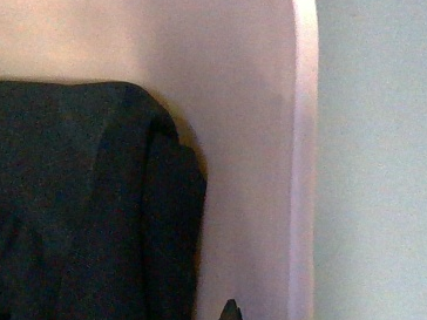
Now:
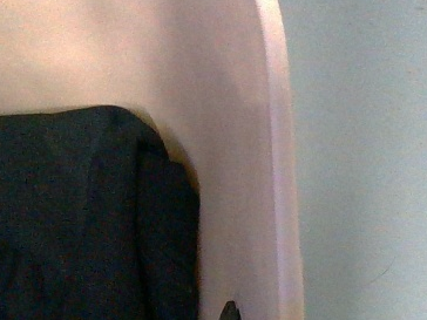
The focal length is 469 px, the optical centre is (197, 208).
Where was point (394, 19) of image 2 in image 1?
[332, 25]
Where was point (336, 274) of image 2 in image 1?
hidden
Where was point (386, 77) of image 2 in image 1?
[327, 78]
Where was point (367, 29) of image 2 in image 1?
hidden
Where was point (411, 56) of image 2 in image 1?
[349, 58]
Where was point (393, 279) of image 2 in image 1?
[343, 261]
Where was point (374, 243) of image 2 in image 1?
[324, 228]
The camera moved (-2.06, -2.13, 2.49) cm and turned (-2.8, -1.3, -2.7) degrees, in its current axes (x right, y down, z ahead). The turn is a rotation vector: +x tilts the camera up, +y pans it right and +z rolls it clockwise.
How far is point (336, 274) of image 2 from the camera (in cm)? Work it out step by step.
Same point in image 1: hidden, so can't triangulate
Estimated depth ~ 31.7 cm
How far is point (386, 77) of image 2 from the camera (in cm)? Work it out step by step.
Same point in image 1: (327, 78)
Lens distortion: small
With the camera's turn undone = (327, 78) rotated by (2.8, 1.3, 2.7) degrees = (347, 59)
Parallax in x = 347 - 386 = -39 px
Pixels from centre = 347 - 197 = 150 px
Depth = (focal length * move right - pixels from centre * move ahead) / parallax = (469 * (-2.06) - 150 * 2.49) / (-39) = (-966.14 - 373.5) / (-39) = -1339.64 / (-39) = 34.3 cm
